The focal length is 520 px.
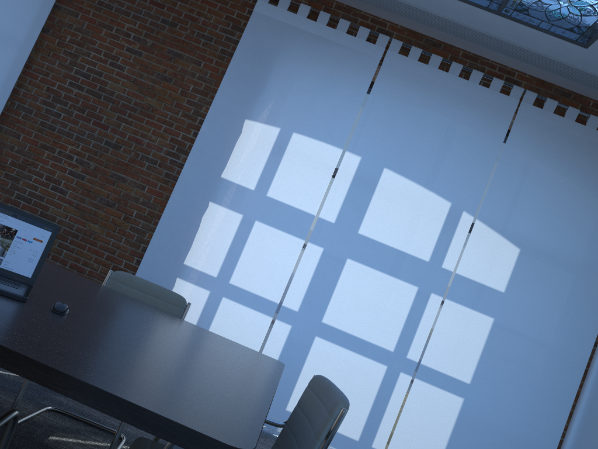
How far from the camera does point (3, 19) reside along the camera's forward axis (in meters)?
5.00

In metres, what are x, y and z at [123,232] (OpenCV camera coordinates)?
(-1.64, -0.12, 4.84)

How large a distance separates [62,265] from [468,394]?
3.87 metres

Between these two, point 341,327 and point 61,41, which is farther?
point 61,41

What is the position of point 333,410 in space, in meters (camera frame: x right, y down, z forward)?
(0.12, 0.60, 1.89)

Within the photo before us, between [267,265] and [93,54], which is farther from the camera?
[93,54]

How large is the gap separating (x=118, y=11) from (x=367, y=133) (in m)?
2.71

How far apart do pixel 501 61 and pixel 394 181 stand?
1.58 metres

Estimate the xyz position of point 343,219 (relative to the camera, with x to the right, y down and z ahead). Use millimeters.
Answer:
(409, -235, 4743)

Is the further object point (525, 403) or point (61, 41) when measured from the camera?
point (61, 41)

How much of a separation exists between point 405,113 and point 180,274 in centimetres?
256

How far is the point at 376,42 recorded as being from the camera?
491 cm

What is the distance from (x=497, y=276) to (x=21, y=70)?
4859 mm

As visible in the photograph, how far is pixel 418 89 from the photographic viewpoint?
191 inches

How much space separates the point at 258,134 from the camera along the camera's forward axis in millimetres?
4837

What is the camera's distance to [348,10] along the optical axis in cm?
506

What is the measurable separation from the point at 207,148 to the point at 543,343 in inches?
139

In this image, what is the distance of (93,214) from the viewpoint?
4865mm

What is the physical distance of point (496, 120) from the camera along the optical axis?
4.81m

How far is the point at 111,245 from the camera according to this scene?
483cm

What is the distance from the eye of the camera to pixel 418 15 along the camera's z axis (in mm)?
4749
